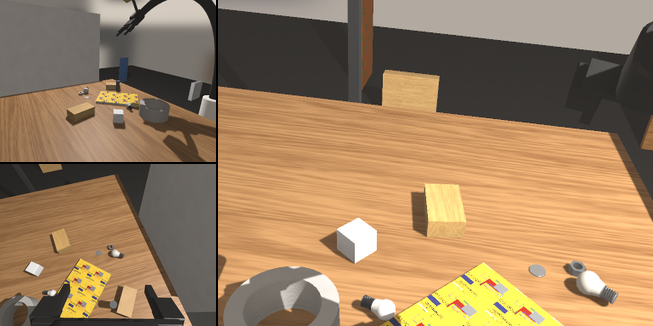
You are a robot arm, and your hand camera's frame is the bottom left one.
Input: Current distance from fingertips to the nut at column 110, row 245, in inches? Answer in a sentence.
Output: The straight-line distance between the gripper tips and the nut at column 110, row 245 is 14.3 in.
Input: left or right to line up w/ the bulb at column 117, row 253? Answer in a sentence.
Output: The bulb at column 117, row 253 lies to the gripper's right.
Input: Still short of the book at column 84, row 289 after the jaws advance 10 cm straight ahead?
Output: Yes.
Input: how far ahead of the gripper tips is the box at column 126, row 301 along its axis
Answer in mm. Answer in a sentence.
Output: The axial distance from the jaws to the box at column 126, row 301 is 194 mm.
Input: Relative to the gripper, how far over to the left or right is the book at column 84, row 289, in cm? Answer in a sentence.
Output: With respect to the gripper tips, the lateral displacement of the book at column 84, row 289 is 8.1 cm to the left.
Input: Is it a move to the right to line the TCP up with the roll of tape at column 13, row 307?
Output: No.
